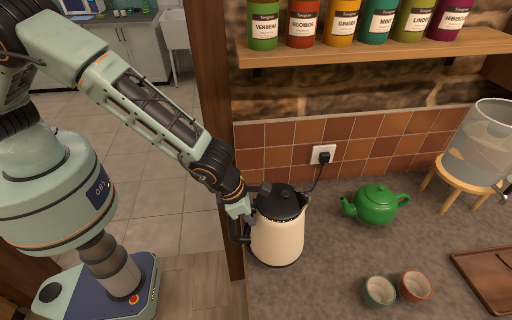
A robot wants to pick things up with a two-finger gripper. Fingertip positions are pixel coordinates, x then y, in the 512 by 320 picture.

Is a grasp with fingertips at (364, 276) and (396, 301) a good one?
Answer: Yes

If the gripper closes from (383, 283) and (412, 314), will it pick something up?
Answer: No

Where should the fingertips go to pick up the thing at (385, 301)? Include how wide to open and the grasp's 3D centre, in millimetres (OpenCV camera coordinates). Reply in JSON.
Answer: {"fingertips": [[360, 283], [390, 311]], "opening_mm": 90, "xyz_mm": [317, 365, 674]}

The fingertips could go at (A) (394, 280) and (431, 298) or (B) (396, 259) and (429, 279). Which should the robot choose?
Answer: A

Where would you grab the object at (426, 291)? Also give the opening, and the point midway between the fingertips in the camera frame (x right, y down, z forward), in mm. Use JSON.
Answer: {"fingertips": [[397, 274], [429, 304]], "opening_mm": 90, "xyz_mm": [415, 340, 670]}

